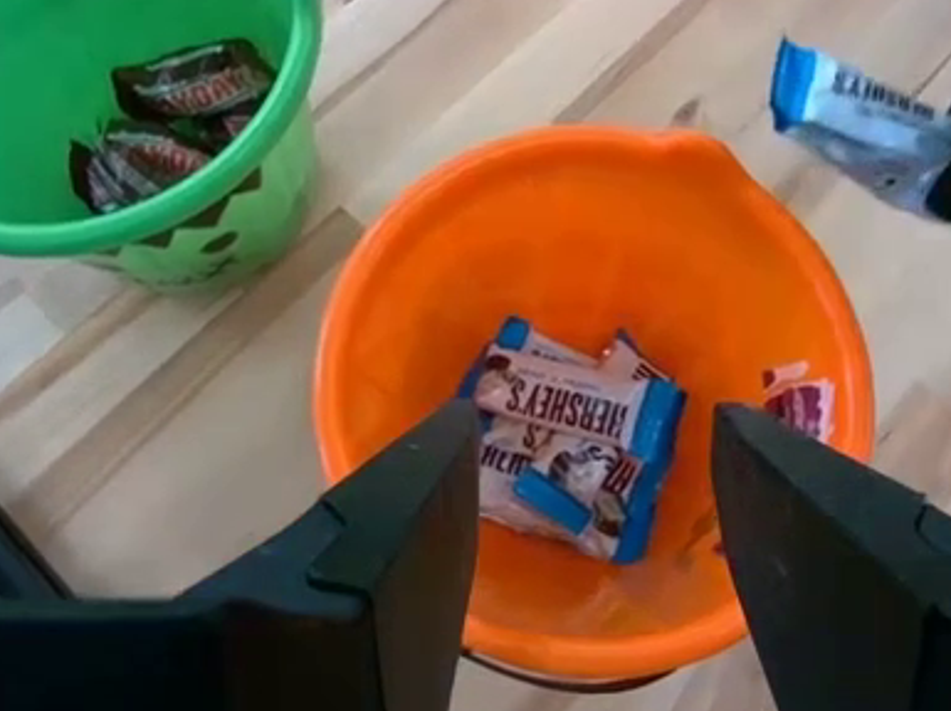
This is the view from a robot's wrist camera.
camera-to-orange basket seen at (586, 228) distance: 11.9 inches
